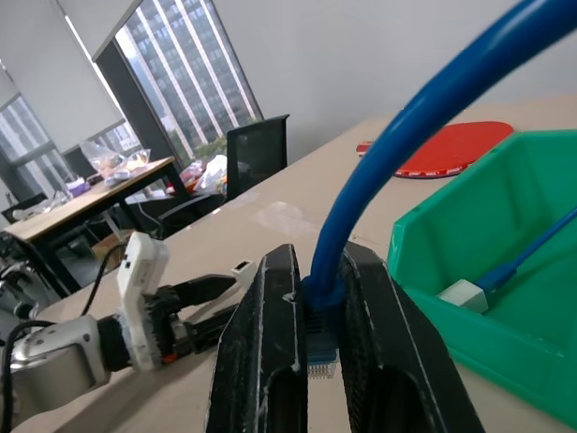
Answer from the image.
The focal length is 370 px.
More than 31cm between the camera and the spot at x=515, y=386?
no
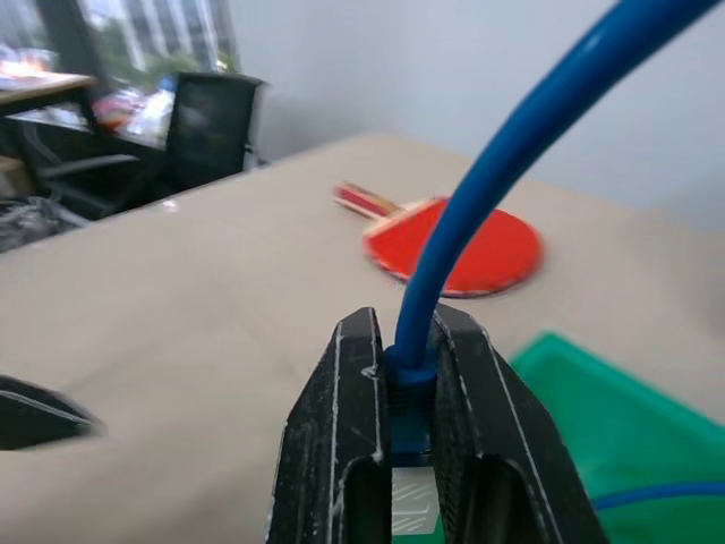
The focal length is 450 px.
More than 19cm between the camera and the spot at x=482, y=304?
yes
